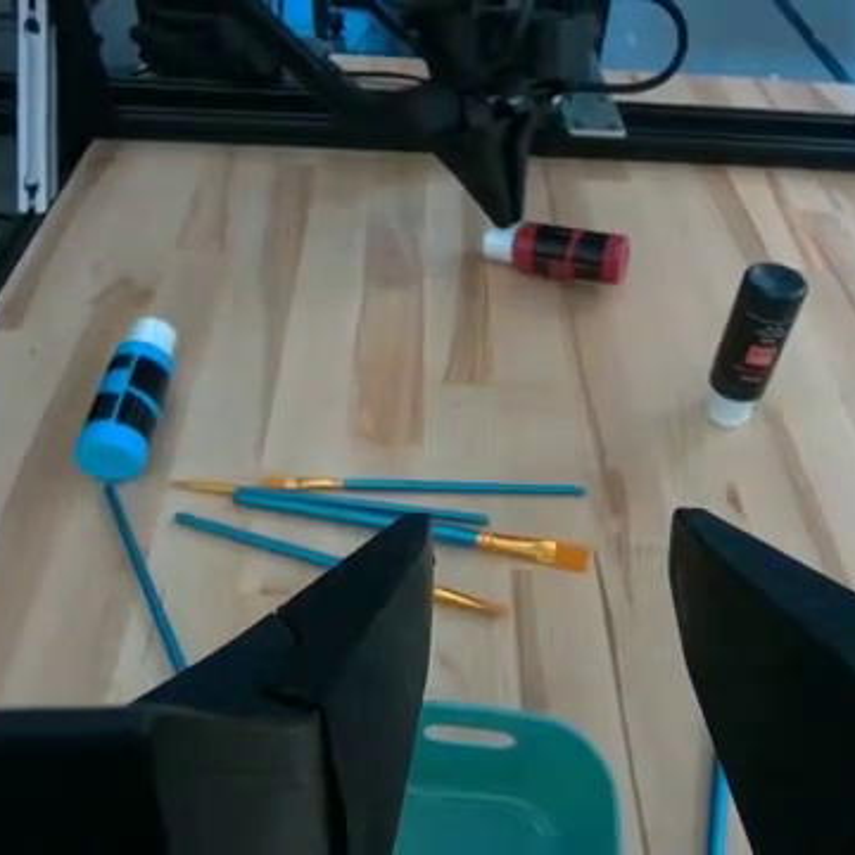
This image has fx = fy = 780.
If the end effector wanted to touch the teal tray @ <511, 787>, how should it shift along each of its own axes in m? Use a full sentence.
Answer: The TCP reaches the teal tray @ <511, 787> after a tool-frame translation of 0.005 m to the left, 0.181 m down and 0.134 m forward.
